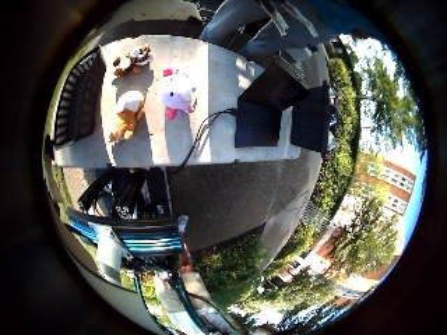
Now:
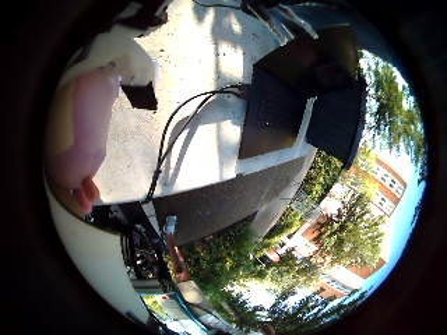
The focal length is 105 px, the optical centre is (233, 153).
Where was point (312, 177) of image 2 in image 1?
[320, 190]
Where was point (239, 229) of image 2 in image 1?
[247, 241]
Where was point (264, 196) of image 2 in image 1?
[271, 207]
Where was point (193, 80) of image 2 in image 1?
[212, 108]
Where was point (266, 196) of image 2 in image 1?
[273, 207]
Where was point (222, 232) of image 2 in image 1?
[231, 243]
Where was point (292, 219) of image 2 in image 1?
[305, 236]
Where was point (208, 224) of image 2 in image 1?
[217, 230]
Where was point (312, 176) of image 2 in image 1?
[320, 189]
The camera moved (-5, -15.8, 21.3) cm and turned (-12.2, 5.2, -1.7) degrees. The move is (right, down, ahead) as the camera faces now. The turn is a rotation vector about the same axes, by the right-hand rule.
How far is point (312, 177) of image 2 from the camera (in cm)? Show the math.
Same point in image 1: (320, 190)
Lens distortion: too large to triangulate
Depth by eye ≈ 322.8 cm
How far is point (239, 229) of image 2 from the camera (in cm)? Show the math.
Same point in image 1: (247, 241)
Lens distortion: too large to triangulate
Depth by eye ≈ 172.8 cm
